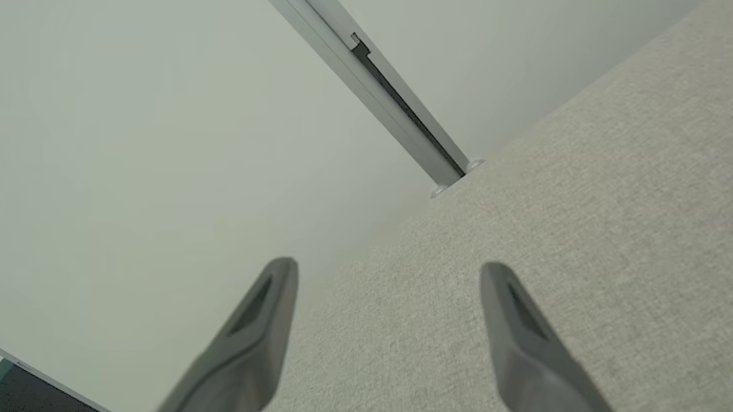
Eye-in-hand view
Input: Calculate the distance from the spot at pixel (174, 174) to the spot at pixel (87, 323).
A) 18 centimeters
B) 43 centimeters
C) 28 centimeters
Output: B
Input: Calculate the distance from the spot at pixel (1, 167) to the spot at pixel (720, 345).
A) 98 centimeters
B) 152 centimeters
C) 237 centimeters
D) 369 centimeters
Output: A
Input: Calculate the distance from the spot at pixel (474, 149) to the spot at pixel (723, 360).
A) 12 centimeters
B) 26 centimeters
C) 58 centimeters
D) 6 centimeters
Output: C
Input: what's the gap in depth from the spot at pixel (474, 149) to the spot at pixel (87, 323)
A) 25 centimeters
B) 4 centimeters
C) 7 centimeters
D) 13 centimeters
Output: A
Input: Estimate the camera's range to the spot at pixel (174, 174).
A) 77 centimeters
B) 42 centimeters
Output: A
